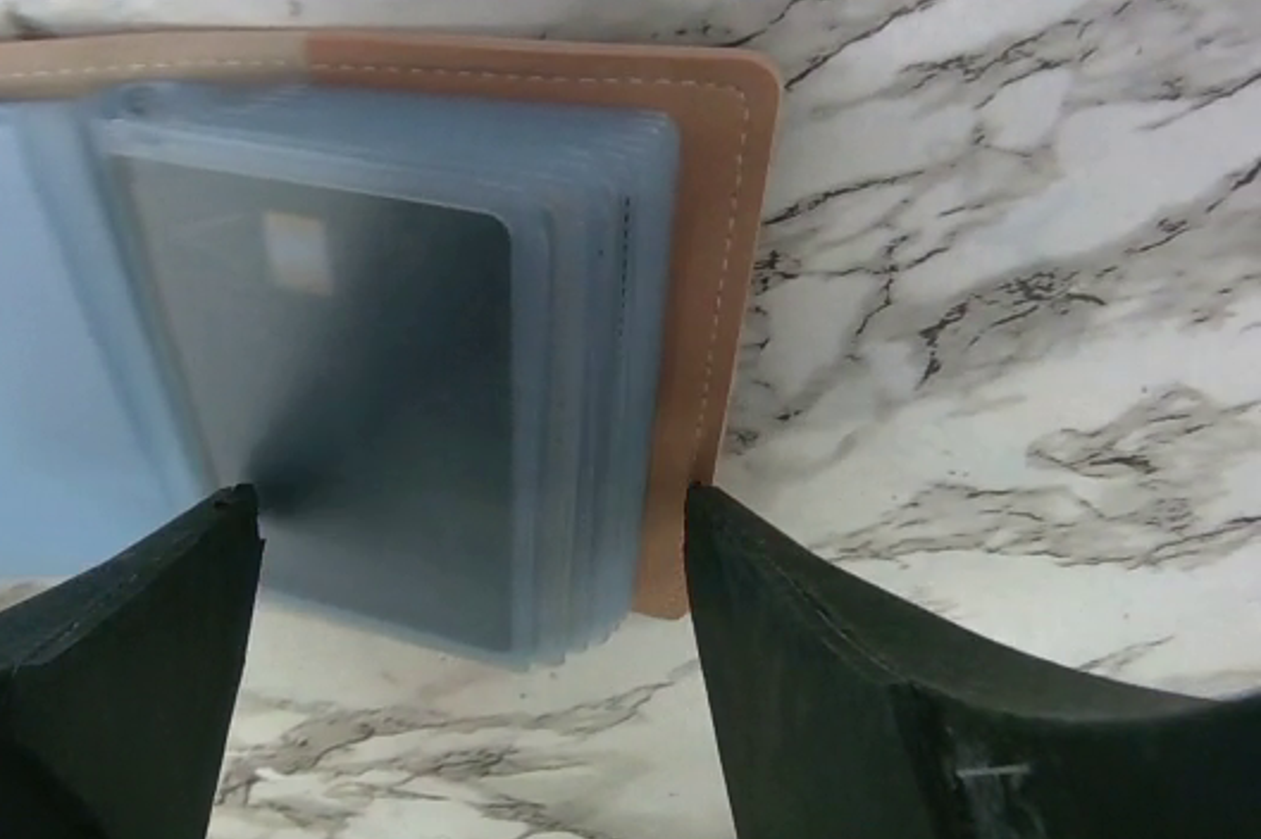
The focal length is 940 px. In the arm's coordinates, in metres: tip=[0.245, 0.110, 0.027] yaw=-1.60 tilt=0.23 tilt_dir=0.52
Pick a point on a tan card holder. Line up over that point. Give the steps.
Tan card holder: pixel (718, 96)
Going straight down, the gripper lands at: (469, 512)
Offset right in the picture ≈ 0.032 m
Offset up in the picture ≈ 0.065 m
Picture right, in the arm's axes = (cos(yaw), sin(yaw)) = (cos(-1.60), sin(-1.60)) = (-0.029, -1.000)
Picture up, in the arm's axes = (-sin(yaw), cos(yaw)) = (1.000, -0.029)
Move = offset right · picture right + offset up · picture up = 0.032 · (-0.029, -1.000) + 0.065 · (1.000, -0.029) = (0.064, -0.034) m
New position = tip + move = (0.245, 0.110) + (0.064, -0.034) = (0.309, 0.076) m
Length of the move = √(0.064² + (-0.034)²) = 0.072 m
Lined up already (within 0.02 m)? 0.072 ≥ 0.02, so no
